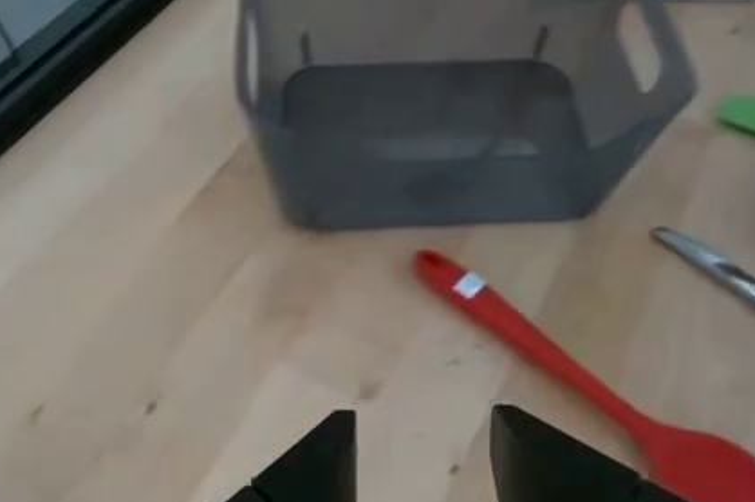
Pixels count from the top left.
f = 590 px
- I need to center on the grey bin at pixel 450,111. Shift left or right?
- Right
- What lateral offset separates the red spoon at pixel 707,470 from the gripper's fingertips (inches)?
- Right by 5.2 inches
- Please tell me how far I should go up or down in the gripper's frame to center on the grey bin at pixel 450,111. In inches, please.
- Up by 2.2 inches
- For the red spoon at pixel 707,470, give the up-or-down offset from the gripper's boresight in the wrist image. In inches, please.
- Down by 3.3 inches
